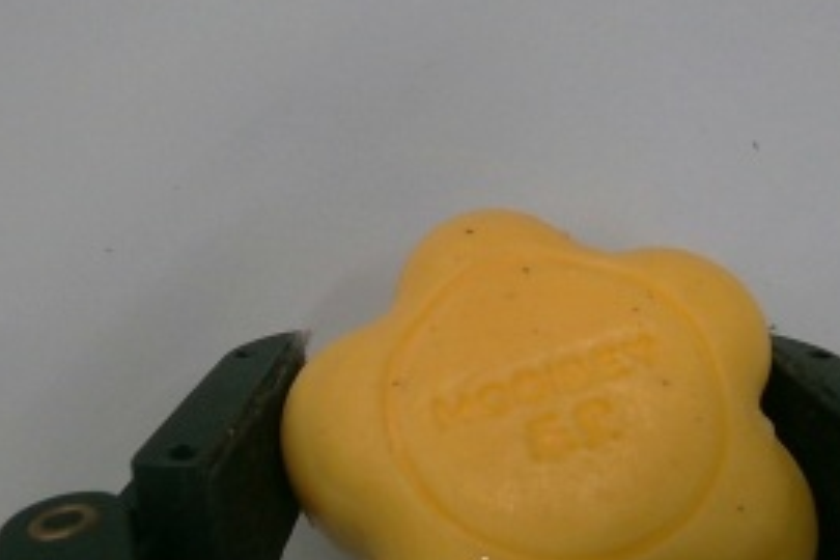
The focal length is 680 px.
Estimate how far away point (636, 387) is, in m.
0.072
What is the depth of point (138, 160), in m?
0.143
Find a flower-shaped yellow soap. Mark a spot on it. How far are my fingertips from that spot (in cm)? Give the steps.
Where the fingertips would meet: at (509, 384), depth ≈ 11.4 cm
Flower-shaped yellow soap: at (539, 462), depth ≈ 6.9 cm
Ahead = object depth − fingertip depth = 6.9 − 11.4 = -4.5 cm
Right of the fingertips ≈ -0.1 cm
Down from the fingertips ≈ 0.5 cm
Total distance = √(ahead² + right² + down²) = √((-4.5)² + (-0.1)² + 0.5²) = 4.5 cm
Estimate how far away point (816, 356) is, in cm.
8.8
